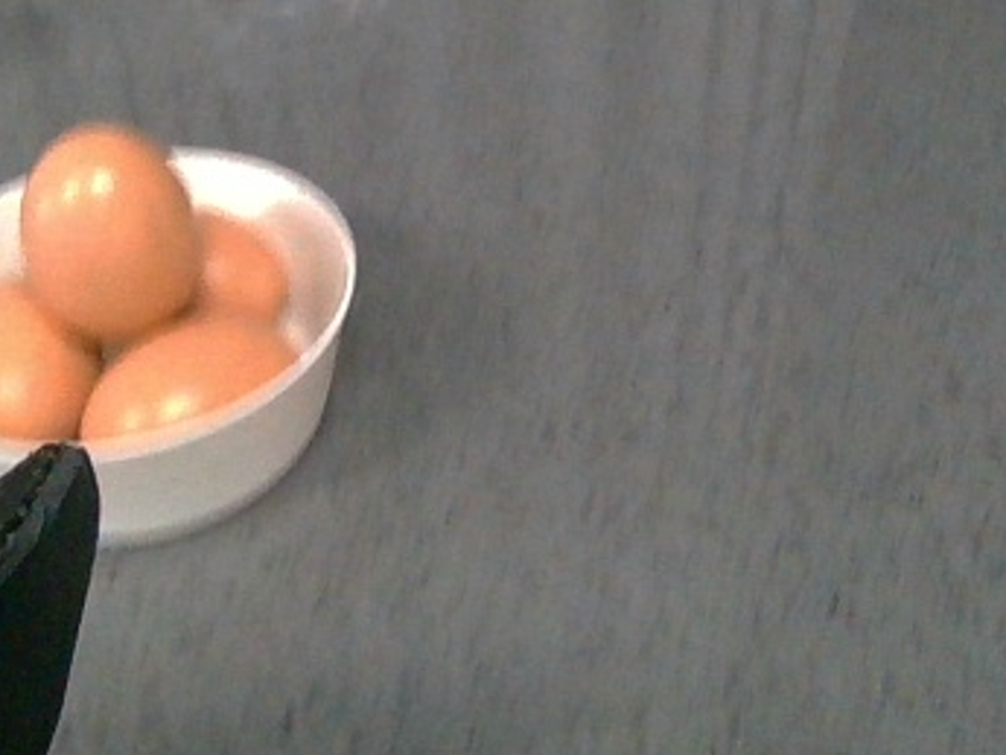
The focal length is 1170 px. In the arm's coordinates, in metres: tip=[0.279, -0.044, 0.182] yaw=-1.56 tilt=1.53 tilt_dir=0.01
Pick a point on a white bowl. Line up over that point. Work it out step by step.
White bowl: pixel (147, 485)
Where the gripper would land: below the picture
Offset right in the picture ≈ -0.083 m
Offset up in the picture ≈ 0.115 m
Picture right, in the arm's axes = (cos(yaw), sin(yaw)) = (cos(-1.56), sin(-1.56)) = (0.011, -1.000)
Picture up, in the arm's axes = (-sin(yaw), cos(yaw)) = (1.000, 0.011)
Move = offset right × picture right + offset up × picture up = -0.083 × (0.011, -1.000) + 0.115 × (1.000, 0.011) = (0.114, 0.084) m
Target = tip + move = (0.279, -0.044) + (0.114, 0.084) = (0.393, 0.040) m
Distance to move = √(0.114² + 0.084²) = 0.142 m
Lined up before moving (within 0.02 m)? 0.142 ≥ 0.02, so no
